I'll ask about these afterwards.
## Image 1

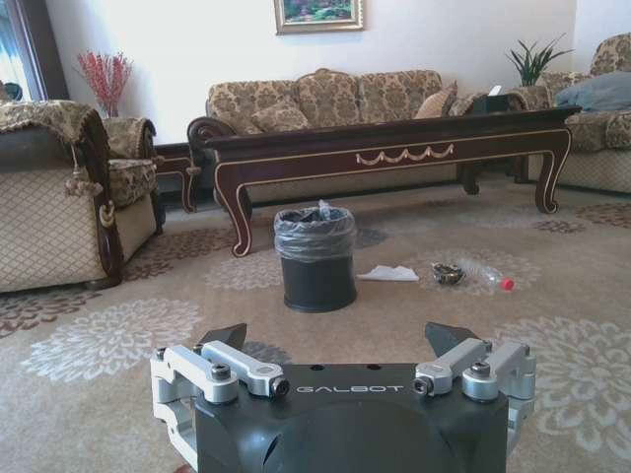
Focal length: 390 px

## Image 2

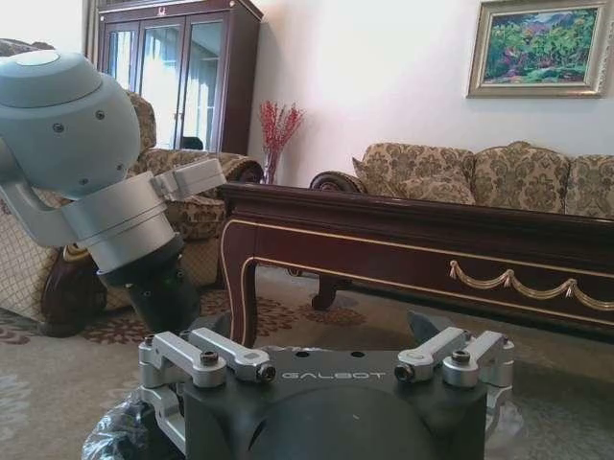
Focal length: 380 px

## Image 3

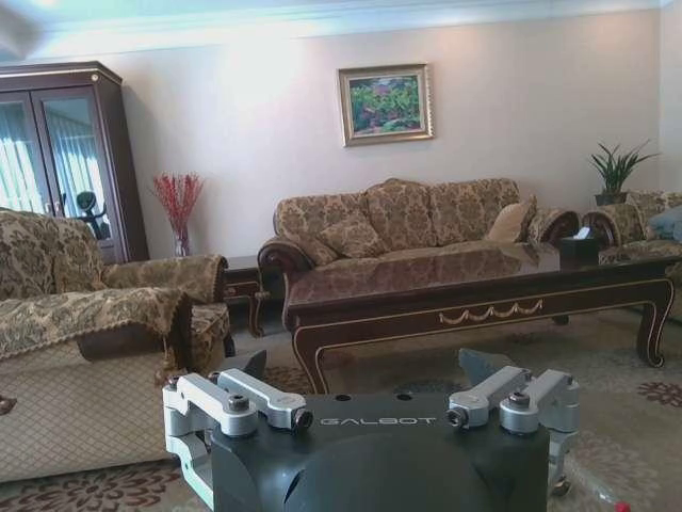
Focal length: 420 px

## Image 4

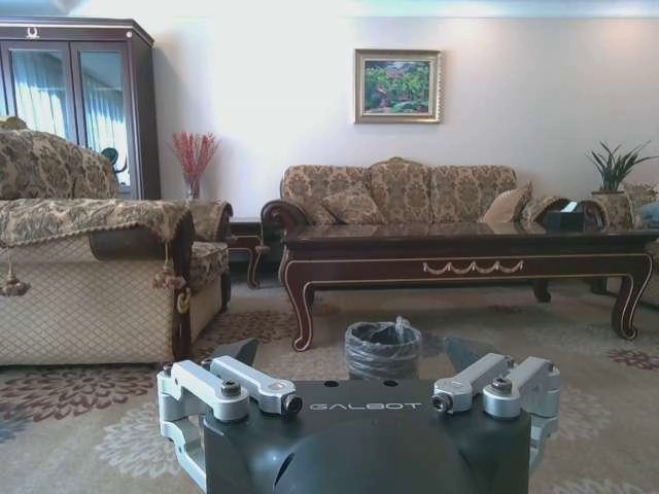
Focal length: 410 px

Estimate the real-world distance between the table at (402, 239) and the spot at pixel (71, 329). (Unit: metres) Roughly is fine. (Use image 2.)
1.0

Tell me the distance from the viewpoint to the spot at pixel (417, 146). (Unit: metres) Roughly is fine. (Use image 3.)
3.7

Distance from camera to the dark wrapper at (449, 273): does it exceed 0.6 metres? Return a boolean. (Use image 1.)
True

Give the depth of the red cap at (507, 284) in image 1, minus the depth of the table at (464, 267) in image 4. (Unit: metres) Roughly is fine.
-0.7

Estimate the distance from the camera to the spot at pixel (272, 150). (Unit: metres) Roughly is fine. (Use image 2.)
3.1

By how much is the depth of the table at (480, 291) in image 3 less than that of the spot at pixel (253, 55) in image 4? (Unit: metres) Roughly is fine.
1.9

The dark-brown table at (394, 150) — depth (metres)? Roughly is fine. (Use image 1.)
1.7

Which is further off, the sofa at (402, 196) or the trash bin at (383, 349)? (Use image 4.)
sofa

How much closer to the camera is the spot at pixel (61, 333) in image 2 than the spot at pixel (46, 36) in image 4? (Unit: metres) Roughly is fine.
2.0

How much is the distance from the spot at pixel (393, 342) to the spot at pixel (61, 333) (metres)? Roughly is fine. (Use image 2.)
1.1

